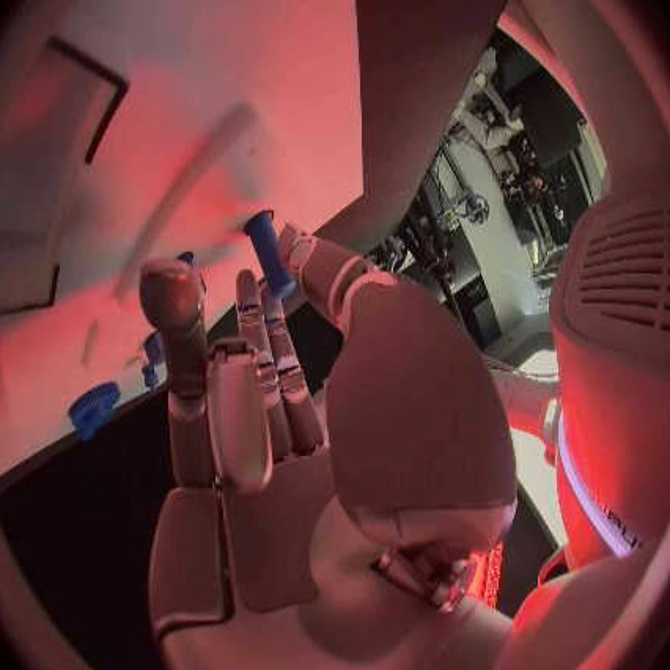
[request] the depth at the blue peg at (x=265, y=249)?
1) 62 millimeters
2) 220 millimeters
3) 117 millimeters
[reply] 3
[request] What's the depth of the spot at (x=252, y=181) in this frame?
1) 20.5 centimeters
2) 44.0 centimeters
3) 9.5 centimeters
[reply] 3
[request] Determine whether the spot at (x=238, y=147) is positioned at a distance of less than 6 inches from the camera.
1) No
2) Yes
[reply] 2
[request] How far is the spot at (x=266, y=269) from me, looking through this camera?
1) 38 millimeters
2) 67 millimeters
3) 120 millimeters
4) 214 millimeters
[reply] 3
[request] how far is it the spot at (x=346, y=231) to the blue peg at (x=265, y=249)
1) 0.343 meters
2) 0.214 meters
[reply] 2
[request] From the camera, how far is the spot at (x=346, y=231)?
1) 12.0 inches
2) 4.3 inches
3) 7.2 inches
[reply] 1
